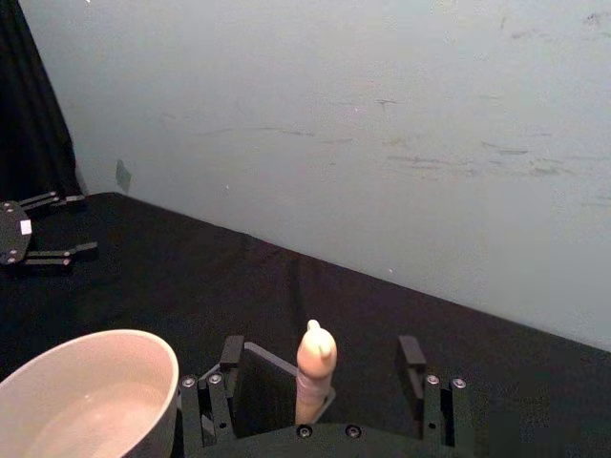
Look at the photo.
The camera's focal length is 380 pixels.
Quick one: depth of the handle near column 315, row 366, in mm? ~157 mm
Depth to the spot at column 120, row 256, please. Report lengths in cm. ~57.7 cm
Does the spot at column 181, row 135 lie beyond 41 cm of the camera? yes
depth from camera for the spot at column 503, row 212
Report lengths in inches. ~14.4 in
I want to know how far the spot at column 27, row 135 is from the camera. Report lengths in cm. ~83.5 cm
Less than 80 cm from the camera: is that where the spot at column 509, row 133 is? yes
